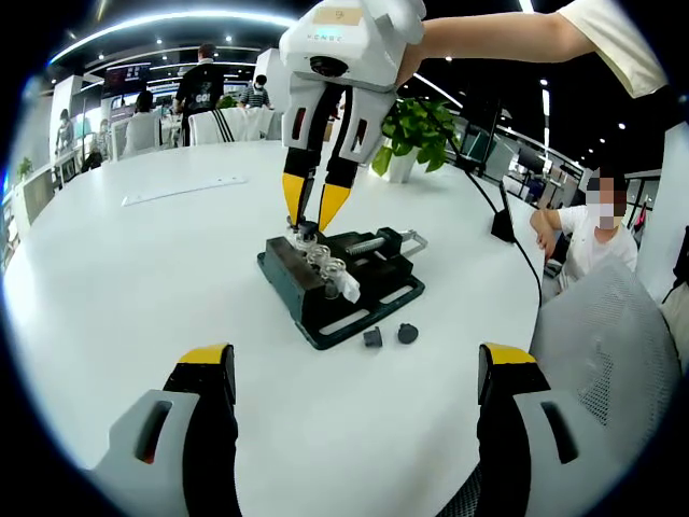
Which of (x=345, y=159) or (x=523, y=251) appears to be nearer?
(x=345, y=159)

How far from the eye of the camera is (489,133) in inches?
56.22

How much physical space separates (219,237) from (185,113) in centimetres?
238.4

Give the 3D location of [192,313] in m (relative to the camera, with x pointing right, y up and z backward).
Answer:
(-0.146, -0.059, -0.165)

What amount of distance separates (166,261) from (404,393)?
0.945ft

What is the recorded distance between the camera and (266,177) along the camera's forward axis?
0.508 meters

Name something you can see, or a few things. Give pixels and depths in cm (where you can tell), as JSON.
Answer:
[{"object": "potted plant", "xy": [415, 123], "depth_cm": 54.6}, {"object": "black cable", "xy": [491, 205]}, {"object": "dark vise", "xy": [323, 302], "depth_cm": 18.6}]

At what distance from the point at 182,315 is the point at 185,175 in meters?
0.472

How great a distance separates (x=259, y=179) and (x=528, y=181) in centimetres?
538.6

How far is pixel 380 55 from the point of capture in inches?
3.53

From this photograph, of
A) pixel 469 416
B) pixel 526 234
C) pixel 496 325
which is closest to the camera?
pixel 469 416

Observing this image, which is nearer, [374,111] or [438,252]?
[374,111]

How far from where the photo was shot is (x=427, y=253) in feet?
1.133

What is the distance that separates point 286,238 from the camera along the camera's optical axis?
220 millimetres

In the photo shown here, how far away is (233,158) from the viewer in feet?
2.021

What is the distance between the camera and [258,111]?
91.6cm

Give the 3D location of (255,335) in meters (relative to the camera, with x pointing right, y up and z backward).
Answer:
(-0.081, -0.072, -0.169)

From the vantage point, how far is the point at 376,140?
15.7 cm
